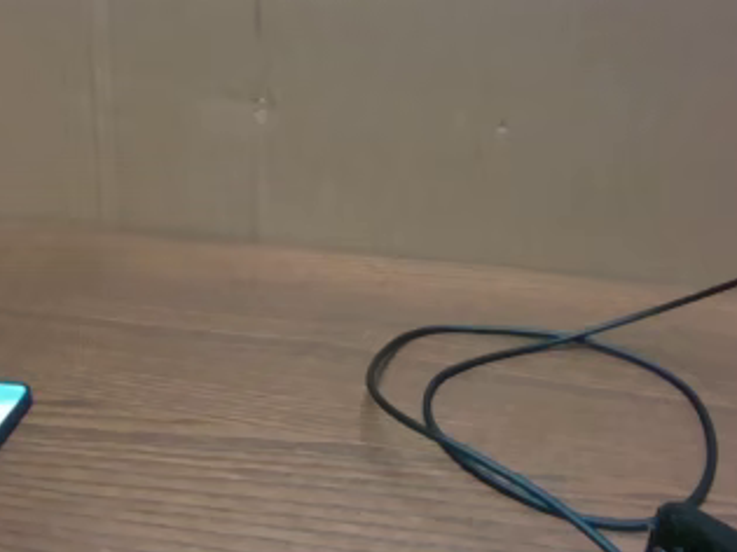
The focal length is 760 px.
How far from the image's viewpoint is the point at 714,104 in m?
0.57

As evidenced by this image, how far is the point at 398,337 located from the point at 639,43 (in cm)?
27.1

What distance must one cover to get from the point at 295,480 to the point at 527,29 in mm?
366

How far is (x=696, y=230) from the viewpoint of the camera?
23.74 inches

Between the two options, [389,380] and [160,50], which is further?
[160,50]

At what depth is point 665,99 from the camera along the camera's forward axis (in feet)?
1.87

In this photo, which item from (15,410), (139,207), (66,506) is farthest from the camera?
(139,207)

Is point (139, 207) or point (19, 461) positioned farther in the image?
point (139, 207)

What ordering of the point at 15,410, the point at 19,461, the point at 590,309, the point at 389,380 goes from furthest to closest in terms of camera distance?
the point at 590,309 → the point at 389,380 → the point at 15,410 → the point at 19,461

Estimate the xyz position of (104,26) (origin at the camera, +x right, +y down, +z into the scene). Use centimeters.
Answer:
(-21.8, -20.6, 60.0)

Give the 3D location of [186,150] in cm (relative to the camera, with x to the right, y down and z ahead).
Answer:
(-15.6, -10.7, 63.2)

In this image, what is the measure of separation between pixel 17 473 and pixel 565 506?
0.895ft

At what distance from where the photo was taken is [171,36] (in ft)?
1.96

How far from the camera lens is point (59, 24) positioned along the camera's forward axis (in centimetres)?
60.4

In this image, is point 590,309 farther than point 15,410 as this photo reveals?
Yes

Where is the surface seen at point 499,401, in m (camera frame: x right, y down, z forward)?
(0.075, 0.073, 0.459)

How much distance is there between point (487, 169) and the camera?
605 millimetres

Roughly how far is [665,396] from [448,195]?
227mm

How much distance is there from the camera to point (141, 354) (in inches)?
18.87

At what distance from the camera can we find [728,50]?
55.1 centimetres

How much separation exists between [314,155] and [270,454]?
293 mm

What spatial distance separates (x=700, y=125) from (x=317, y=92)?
0.28 meters

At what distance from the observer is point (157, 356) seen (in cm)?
47.8
